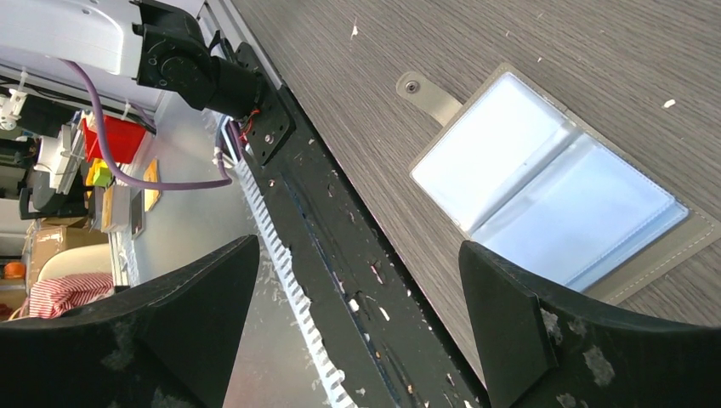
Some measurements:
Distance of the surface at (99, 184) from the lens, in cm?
91.5
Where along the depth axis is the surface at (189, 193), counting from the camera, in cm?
57.9
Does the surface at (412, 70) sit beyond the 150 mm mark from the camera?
Yes.
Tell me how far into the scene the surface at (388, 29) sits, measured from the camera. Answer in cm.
34.4
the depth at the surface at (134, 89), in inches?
27.3
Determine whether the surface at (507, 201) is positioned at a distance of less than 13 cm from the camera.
No.
